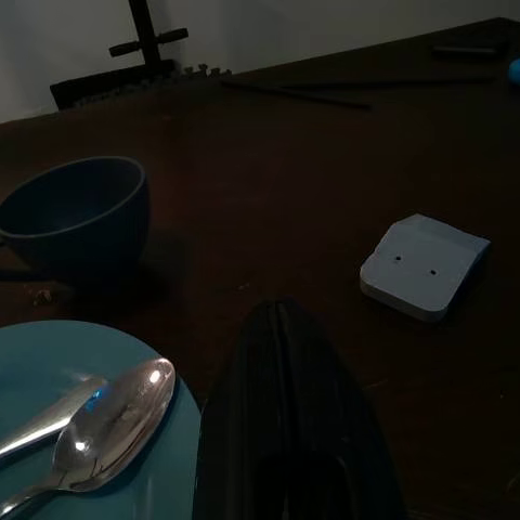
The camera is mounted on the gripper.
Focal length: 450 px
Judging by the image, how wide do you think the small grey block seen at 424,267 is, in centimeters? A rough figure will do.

about 5 cm

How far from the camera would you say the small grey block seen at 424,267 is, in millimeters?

about 234 mm

